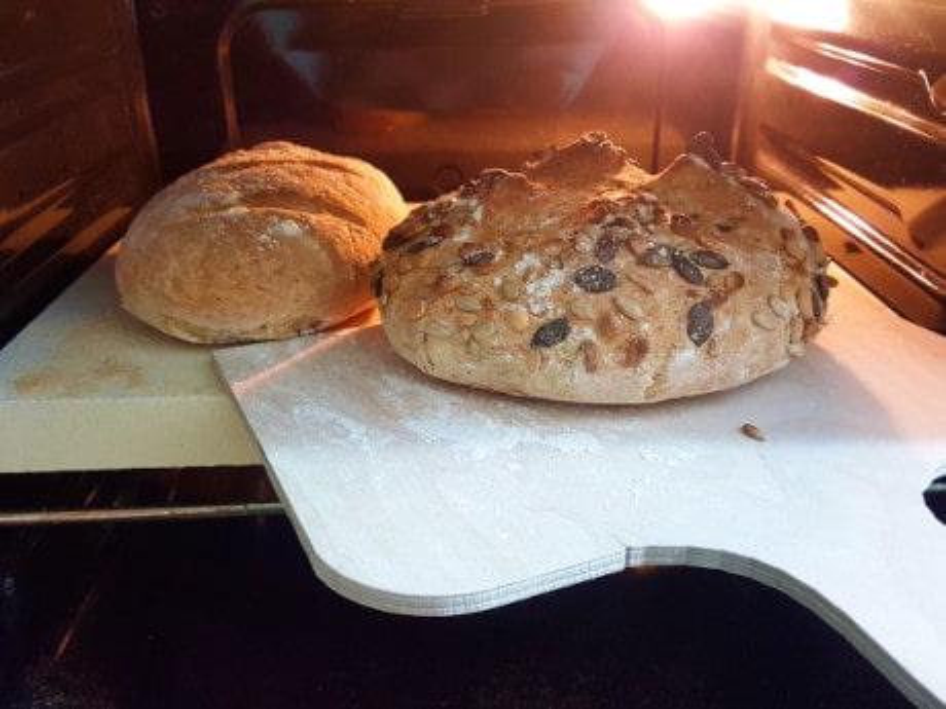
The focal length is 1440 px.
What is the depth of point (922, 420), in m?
0.609
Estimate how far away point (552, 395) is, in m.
0.611
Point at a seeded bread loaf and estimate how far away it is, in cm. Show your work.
Pixel: (601, 278)
Opposite edges: (375, 286), (823, 274)
Size in pixels = √((823 - 375)² + (286 - 274)²) = 448 px
True size ≈ 19.5 cm
Distance = focal length · true size / size in pixels = 1440 · 19.5 / 448 = 62.7 cm
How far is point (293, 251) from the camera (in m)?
0.676
